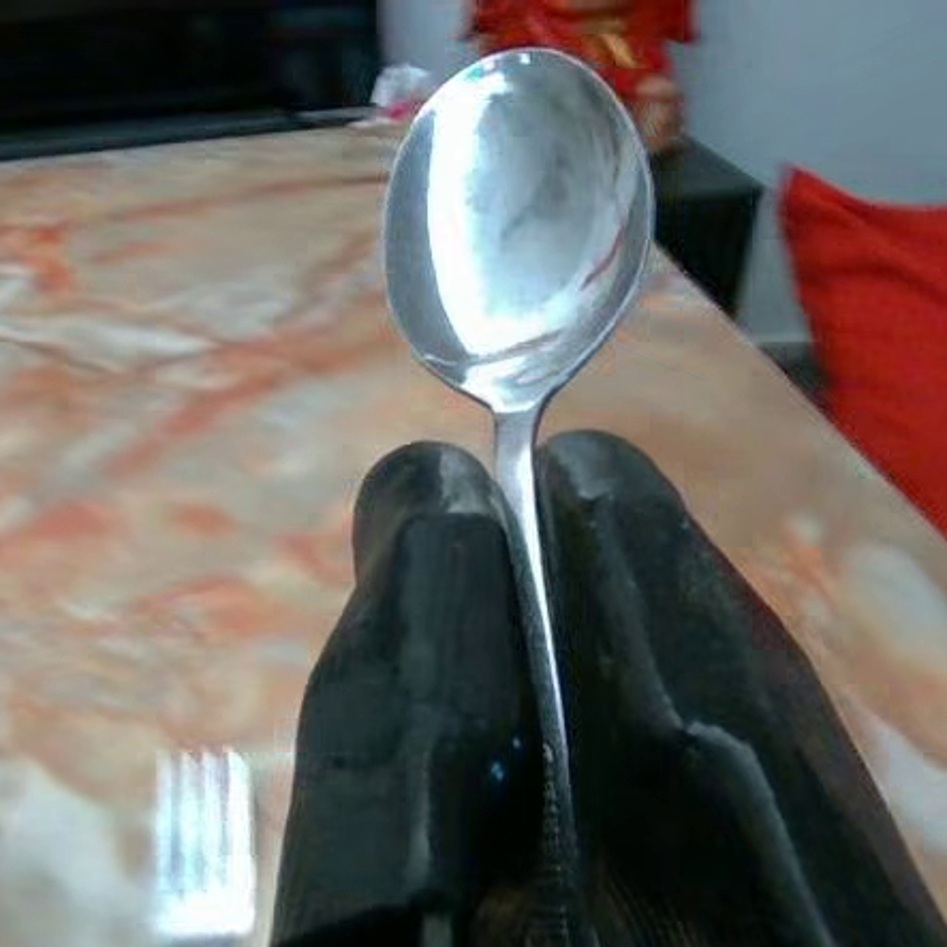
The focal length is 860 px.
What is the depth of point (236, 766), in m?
0.24
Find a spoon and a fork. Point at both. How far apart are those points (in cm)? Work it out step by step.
Spoon: at (518, 229), depth ~ 11.8 cm
Fork: at (204, 817), depth ~ 22.8 cm
Gap across the image ~ 13.9 cm
Depth gap = 22.8 - 11.8 = 11.0 cm
Distance = sqrt(gap across the image**2 + depth gap**2) = sqrt(13.9**2 + 11.0**2) = 17.7 cm
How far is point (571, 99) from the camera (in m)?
0.12
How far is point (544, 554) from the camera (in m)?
0.09
